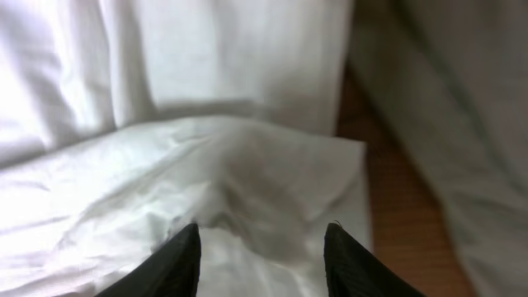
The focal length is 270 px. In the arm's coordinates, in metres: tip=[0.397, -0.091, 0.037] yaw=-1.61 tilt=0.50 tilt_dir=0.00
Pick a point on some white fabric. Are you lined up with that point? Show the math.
White fabric: pixel (114, 64)
Going straight down, the gripper lands at: (263, 220)
Offset right in the picture ≈ -0.082 m
Offset up in the picture ≈ 0.084 m
Picture right, in the arm's axes = (cos(yaw), sin(yaw)) = (cos(-1.61), sin(-1.61)) = (-0.039, -0.999)
Picture up, in the arm's axes = (-sin(yaw), cos(yaw)) = (0.999, -0.039)
Move = offset right * picture right + offset up * picture up = -0.082 * (-0.039, -0.999) + 0.084 * (0.999, -0.039) = (0.087, 0.079) m
Goal = tip + move = (0.397, -0.091) + (0.087, 0.079) = (0.484, -0.012) m
Distance to move = sqrt(0.087^2 + 0.079^2) = 0.118 m
Lined up (within 0.02 m)? 0.118 >= 0.02, so no
